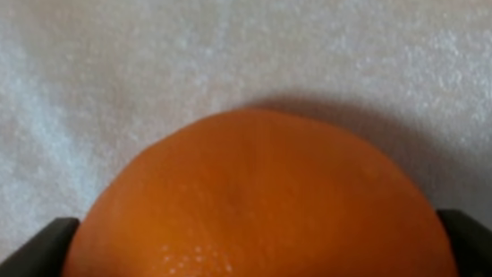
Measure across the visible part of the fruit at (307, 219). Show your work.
Real size ≈ 6.0 cm
Edges: (85, 219), (438, 219)
Apparent size = 438 − 85 = 353 px
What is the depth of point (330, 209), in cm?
8.0
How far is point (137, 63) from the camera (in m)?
0.11
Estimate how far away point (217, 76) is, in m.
0.11
